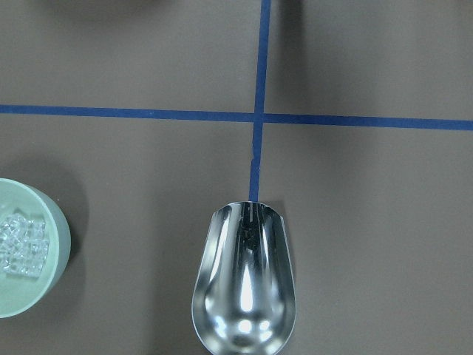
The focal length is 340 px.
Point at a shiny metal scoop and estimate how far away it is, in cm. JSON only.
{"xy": [244, 299], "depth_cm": 32.8}
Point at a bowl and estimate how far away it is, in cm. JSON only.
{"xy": [20, 291], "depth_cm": 36.4}
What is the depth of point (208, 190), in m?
0.366
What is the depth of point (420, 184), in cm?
34.2
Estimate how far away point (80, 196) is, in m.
0.383
